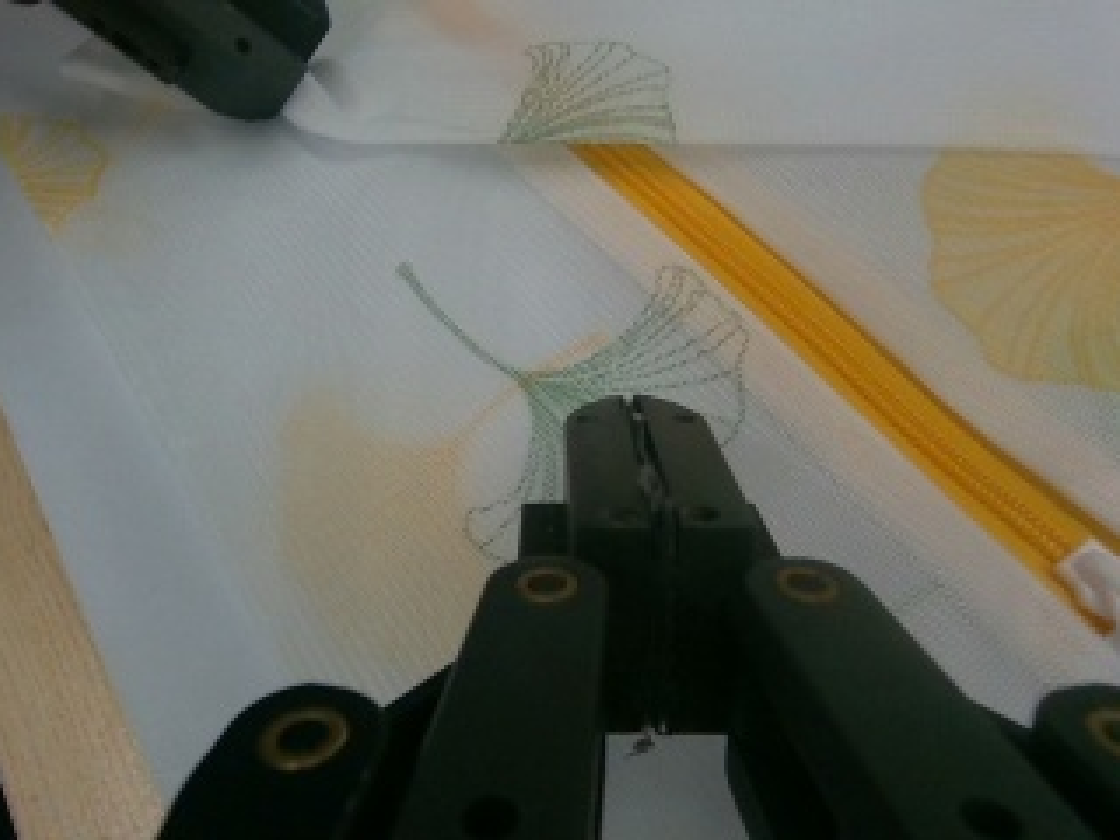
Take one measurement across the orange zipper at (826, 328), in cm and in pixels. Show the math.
Actual size ≈ 9.7 cm
Endpoints: (621, 143), (1073, 551)
Size in the image = √((1073 - 621)² + (551 - 143)²) = 609 px
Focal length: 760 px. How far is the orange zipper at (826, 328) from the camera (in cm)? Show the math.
Depth = focal length × actual size / size in the image = 760 × 9.7 / 609 = 12.1 cm
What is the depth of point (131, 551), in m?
0.125
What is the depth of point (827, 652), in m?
0.057
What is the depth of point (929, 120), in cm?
12.9
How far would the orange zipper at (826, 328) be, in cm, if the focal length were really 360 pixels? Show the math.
Depth = focal length × actual size / size in the image = 360 × 9.7 / 609 = 5.7 cm
